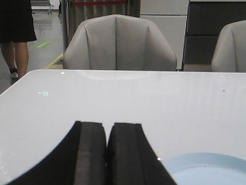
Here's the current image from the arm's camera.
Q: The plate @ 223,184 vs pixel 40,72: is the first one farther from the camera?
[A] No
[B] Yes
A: [A] No
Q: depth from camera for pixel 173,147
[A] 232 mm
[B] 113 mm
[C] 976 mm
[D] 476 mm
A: [D] 476 mm
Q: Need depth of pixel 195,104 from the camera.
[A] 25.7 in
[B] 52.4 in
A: [A] 25.7 in
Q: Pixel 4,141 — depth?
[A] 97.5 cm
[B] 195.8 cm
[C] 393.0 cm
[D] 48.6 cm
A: [D] 48.6 cm
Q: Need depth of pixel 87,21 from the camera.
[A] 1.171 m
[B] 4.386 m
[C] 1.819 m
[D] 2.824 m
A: [A] 1.171 m
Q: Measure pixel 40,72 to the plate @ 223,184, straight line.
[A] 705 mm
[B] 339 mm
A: [A] 705 mm
